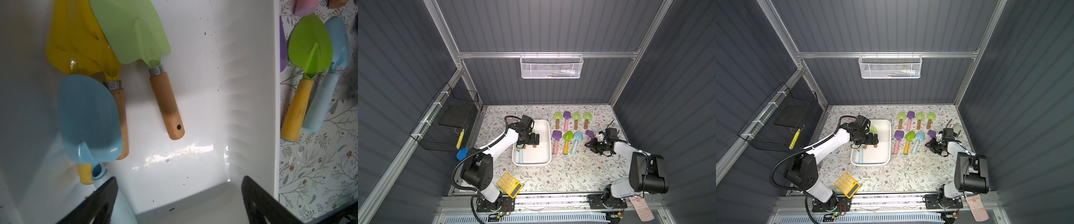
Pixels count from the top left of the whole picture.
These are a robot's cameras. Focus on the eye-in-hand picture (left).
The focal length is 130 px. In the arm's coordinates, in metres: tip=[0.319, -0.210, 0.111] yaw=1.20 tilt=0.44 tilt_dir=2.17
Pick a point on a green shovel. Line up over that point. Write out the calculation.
Green shovel: at (164, 101)
Spot straight below the gripper: (163, 142)
Gap right in the image ~ -0.001 m
Gap up in the image ~ 0.057 m
Image right, in the arm's axes = (cos(yaw), sin(yaw)) = (cos(1.20), sin(1.20)) = (0.362, 0.932)
Image up, in the arm's axes = (-sin(yaw), cos(yaw)) = (-0.932, 0.362)
Move = gap right * image right + gap up * image up = -0.001 * (0.362, 0.932) + 0.057 * (-0.932, 0.362) = (-0.053, 0.020) m
Goal = tip + move = (0.319, -0.210) + (-0.053, 0.020) = (0.266, -0.190) m
Distance to move = sqrt((-0.053)**2 + 0.020**2) = 0.057 m
Already lined up (within 0.02 m)? 0.057 >= 0.02, so no
